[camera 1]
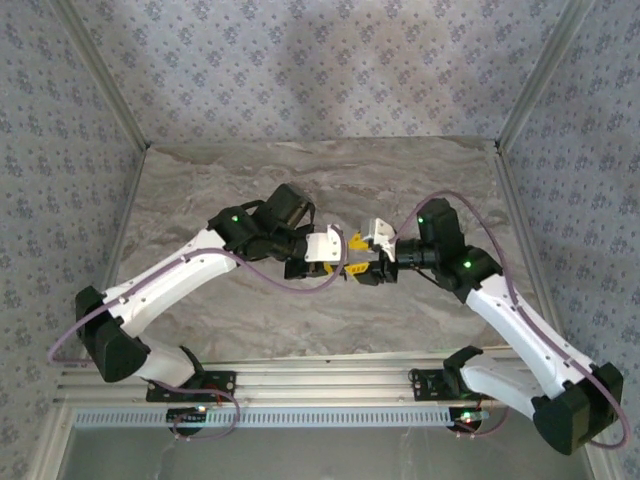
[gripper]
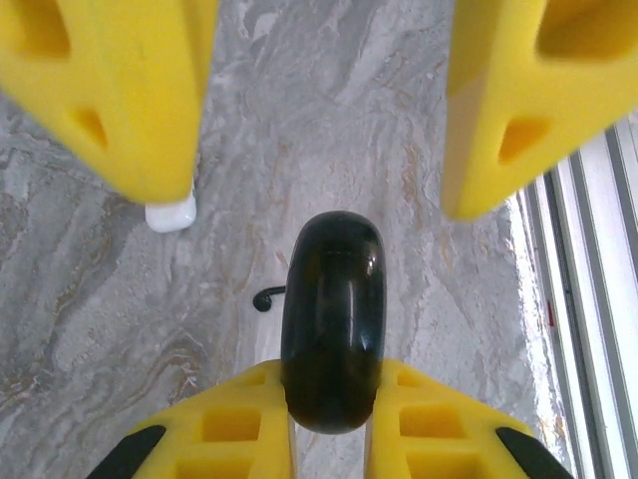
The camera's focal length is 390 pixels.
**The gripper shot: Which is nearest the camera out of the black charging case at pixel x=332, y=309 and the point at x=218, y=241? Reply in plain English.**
Looking at the black charging case at pixel x=332, y=309 and the point at x=218, y=241, the camera sits closer to the black charging case at pixel x=332, y=309.

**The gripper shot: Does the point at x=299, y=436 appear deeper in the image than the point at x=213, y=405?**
Yes

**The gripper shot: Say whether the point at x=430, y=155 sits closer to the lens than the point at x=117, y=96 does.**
No

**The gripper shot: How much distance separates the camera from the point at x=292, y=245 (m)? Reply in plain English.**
The distance from the camera to the point at x=292, y=245 is 0.332 metres.

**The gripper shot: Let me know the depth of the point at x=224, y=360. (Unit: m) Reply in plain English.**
The z-distance from the camera to the point at x=224, y=360 is 0.320 metres.

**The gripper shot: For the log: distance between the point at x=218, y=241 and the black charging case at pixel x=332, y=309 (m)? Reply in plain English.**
The direct distance between the point at x=218, y=241 and the black charging case at pixel x=332, y=309 works out to 0.286 metres.

